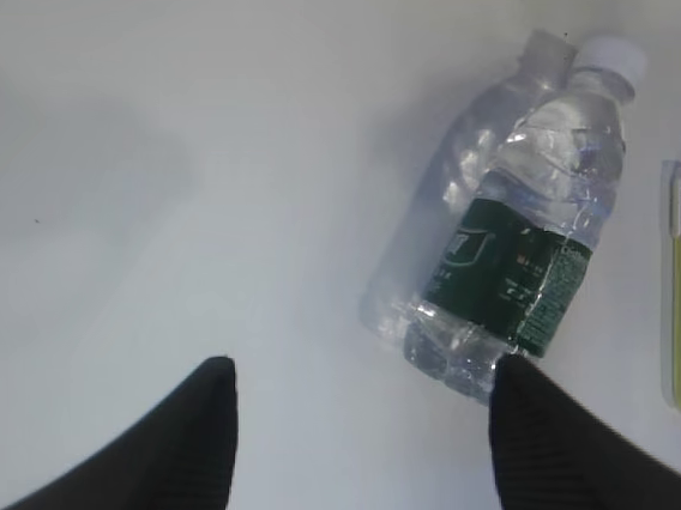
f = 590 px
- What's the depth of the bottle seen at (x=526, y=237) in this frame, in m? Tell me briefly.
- Maybe 0.250 meters.
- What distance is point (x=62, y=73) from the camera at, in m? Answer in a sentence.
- Its depth is about 0.299 meters.
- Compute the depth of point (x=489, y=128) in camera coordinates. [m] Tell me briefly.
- 0.308 meters from the camera.
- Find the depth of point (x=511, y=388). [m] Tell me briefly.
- Close to 0.104 meters.
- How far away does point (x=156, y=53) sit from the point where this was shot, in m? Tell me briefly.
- Close to 0.300 meters.
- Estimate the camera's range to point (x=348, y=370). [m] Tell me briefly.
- 0.304 meters, roughly.
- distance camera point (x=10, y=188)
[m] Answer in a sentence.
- Point (x=10, y=188) sits about 0.297 meters away.
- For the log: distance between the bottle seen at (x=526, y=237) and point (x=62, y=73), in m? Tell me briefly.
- Around 0.238 meters, point to point.
